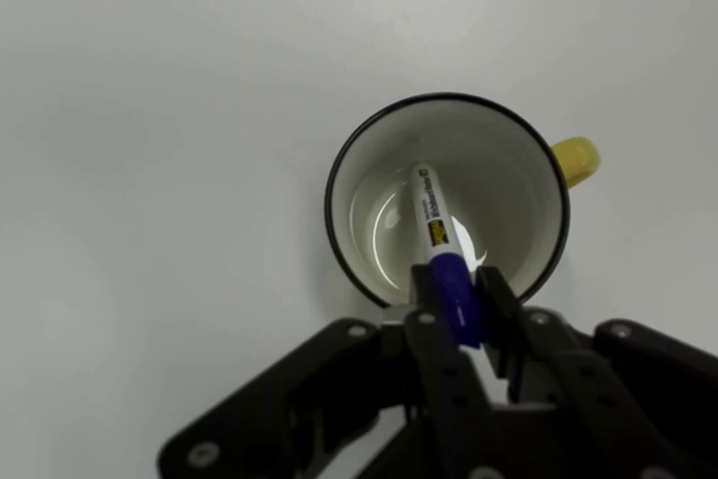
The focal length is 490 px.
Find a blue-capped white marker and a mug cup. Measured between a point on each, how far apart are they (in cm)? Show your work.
Blue-capped white marker: pixel (437, 233), depth ≈ 19.0 cm
Mug cup: pixel (508, 177), depth ≈ 21.4 cm
Gap across the image ≈ 4.3 cm
Depth gap = 21.4 − 19.0 = 2.4 cm
Total distance = √(gap across the image² + depth gap²) = √(4.3² + 2.4²) = 4.9 cm
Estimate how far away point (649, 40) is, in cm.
28.8
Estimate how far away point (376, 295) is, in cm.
18.8
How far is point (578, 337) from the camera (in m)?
0.126
